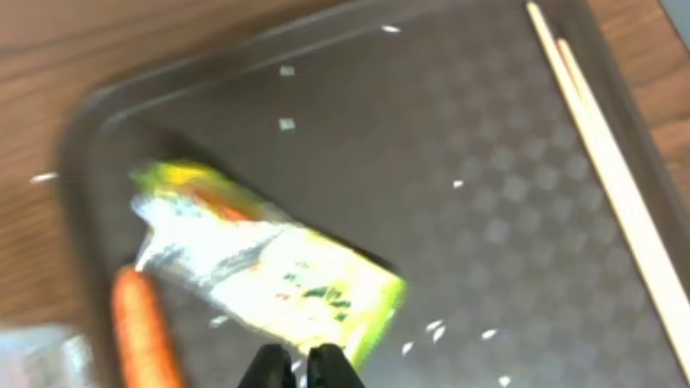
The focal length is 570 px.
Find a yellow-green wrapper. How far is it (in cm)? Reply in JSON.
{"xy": [271, 267], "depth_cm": 28.8}
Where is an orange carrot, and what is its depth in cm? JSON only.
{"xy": [148, 374], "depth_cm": 27.2}
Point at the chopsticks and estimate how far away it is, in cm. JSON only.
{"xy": [629, 222], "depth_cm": 29.3}
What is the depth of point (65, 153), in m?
0.31
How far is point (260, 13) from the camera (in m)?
0.33
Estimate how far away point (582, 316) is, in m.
0.29
